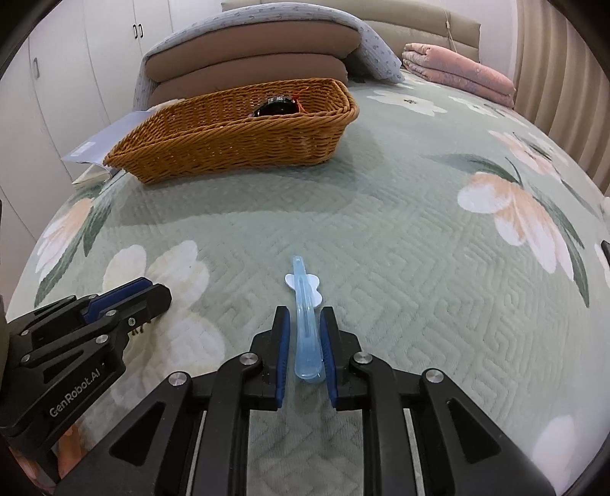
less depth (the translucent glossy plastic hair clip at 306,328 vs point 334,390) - Point 334,390.
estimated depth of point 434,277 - 13.7 cm.
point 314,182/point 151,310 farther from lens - Point 314,182.
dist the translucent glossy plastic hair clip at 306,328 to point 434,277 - 9.0 cm.
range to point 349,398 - 6.4 cm.
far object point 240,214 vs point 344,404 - Point 240,214.
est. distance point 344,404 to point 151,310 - 12.2 cm.
